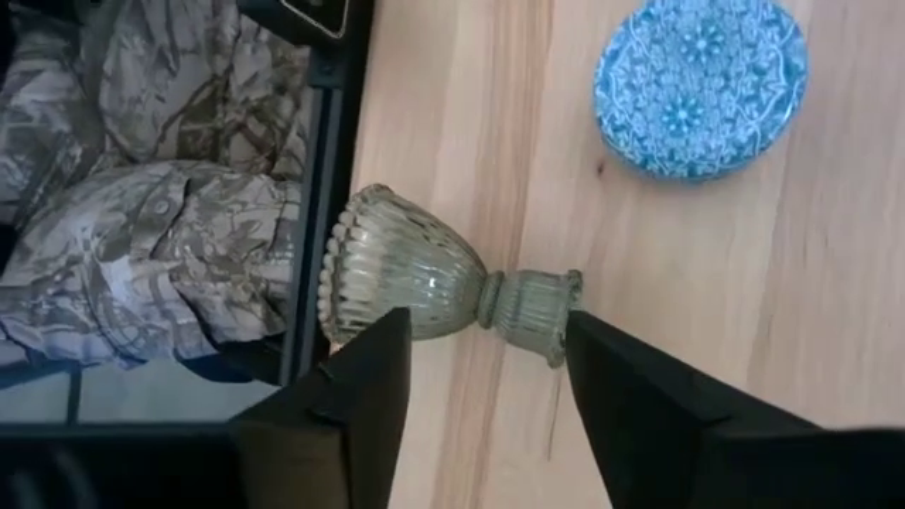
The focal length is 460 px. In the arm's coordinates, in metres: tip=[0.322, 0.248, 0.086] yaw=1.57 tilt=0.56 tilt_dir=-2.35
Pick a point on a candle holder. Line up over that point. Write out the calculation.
Candle holder: at (400, 262)
Where the gripper would land: (550, 307)
Offset right in the image ≈ -0.050 m
Offset up in the image ≈ 0.016 m
Image right, in the arm's axes = (cos(yaw), sin(yaw)) = (cos(1.57), sin(1.57)) = (0.001, 1.000)
Image up, in the arm's axes = (-sin(yaw), cos(yaw)) = (-1.000, 0.001)
Move = offset right × image right + offset up × image up = -0.050 × (0.001, 1.000) + 0.016 × (-1.000, 0.001) = (-0.016, -0.050) m
New position = tip + move = (0.322, 0.248) + (-0.016, -0.050) = (0.306, 0.198) m
Length of the move = √((-0.016)² + (-0.050)²) = 0.052 m
Lined up to begin with (within 0.02 m)? 0.052 ≥ 0.02, so no
